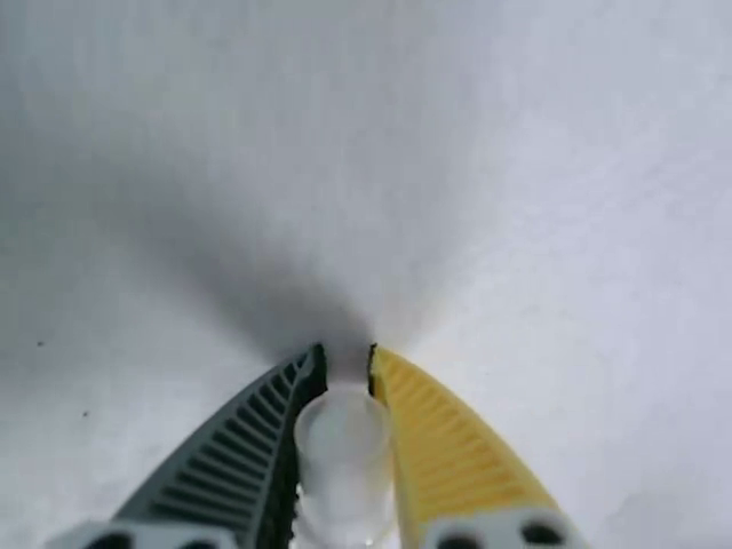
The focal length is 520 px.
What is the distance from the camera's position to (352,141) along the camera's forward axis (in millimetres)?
119

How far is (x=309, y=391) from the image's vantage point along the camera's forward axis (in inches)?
4.63

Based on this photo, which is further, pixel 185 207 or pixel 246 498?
pixel 185 207

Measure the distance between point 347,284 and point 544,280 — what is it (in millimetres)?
53

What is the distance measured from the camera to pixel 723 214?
135 mm

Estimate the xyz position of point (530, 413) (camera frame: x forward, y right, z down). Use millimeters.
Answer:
(154, 49, 40)

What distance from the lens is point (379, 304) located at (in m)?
0.135

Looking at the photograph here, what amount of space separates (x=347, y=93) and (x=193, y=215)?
0.045m

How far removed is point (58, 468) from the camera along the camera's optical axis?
145mm

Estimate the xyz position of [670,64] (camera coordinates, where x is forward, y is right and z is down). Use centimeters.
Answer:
(11.9, 7.1, -4.9)

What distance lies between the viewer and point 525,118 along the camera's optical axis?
0.396ft

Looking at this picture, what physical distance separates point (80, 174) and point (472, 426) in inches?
3.96

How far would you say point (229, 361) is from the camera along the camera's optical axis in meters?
0.137

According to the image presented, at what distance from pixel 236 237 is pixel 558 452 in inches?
4.60

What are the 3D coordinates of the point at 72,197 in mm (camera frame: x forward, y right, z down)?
(117, -66, -18)

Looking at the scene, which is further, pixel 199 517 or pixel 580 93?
pixel 580 93

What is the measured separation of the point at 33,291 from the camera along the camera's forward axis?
125 mm

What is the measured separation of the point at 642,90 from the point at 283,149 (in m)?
0.085

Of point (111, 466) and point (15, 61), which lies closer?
point (15, 61)

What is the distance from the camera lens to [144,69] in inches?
4.28

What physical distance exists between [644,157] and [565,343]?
0.173 ft
